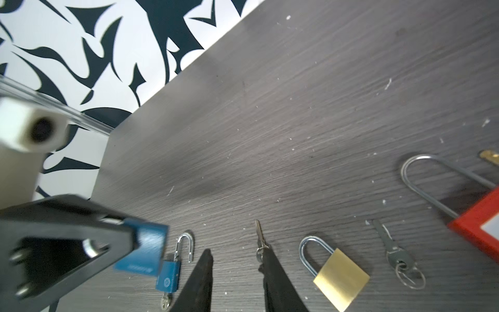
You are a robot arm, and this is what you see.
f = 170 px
Suppose a gust pushed the blue padlock @ (167,281) leftward in the camera's view. Would that bring it nearer to the shackle @ (310,238) side to side? No.
Would the test x < width / 2 evaluate to true for the blue padlock @ (167,281)? Yes.
